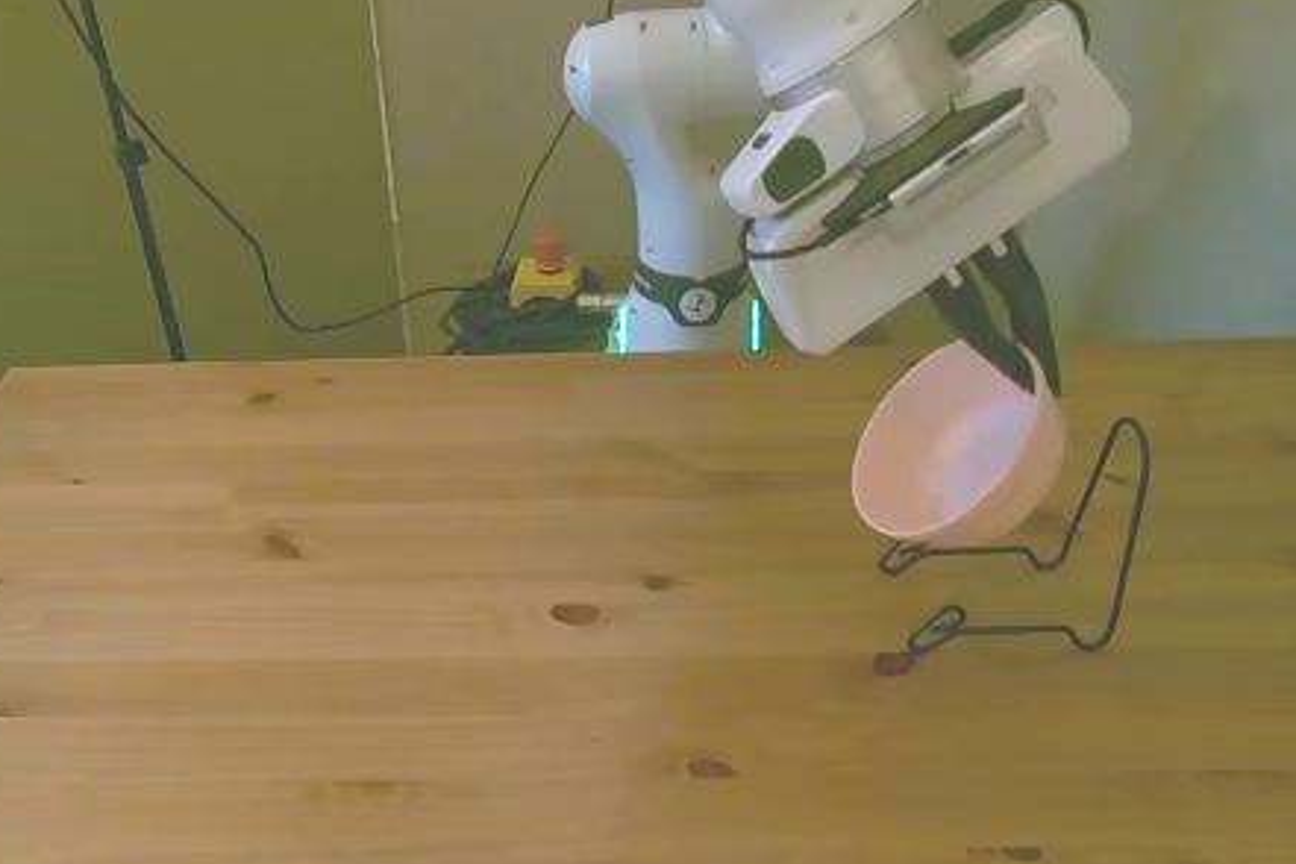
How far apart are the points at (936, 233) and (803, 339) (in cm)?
8.4
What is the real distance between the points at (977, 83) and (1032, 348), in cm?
14.2
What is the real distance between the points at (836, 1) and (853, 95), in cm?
4.3
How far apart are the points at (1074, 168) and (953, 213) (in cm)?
6.3
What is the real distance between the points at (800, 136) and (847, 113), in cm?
2.4
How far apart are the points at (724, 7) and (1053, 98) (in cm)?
17.2
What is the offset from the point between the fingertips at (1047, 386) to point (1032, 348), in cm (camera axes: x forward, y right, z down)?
-1.7, -1.6, -1.9
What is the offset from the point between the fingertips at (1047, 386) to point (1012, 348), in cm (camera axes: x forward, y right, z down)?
-1.8, -2.7, -1.9
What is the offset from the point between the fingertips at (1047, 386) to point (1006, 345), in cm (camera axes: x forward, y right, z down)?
-1.9, -3.0, -2.1
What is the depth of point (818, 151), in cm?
55.9
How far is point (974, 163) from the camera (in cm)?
58.0
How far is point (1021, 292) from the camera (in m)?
0.61
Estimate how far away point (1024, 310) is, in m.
0.61
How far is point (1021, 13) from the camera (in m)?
0.57
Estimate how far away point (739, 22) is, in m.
0.56
